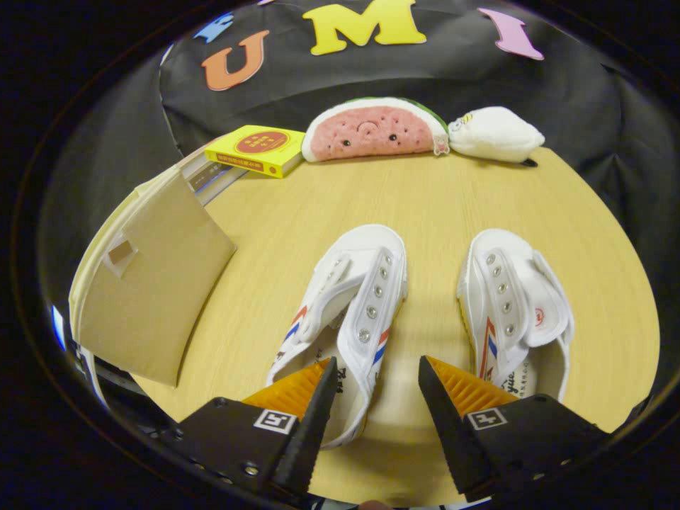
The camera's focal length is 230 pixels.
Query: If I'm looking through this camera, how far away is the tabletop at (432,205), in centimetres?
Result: 29.8 cm
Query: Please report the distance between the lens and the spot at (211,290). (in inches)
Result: 11.5 in
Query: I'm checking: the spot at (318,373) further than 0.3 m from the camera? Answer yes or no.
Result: no
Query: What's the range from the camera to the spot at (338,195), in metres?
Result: 0.375 m
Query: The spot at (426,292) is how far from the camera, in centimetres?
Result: 20.5 cm
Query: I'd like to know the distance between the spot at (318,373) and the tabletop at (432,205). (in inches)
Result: 11.1 in
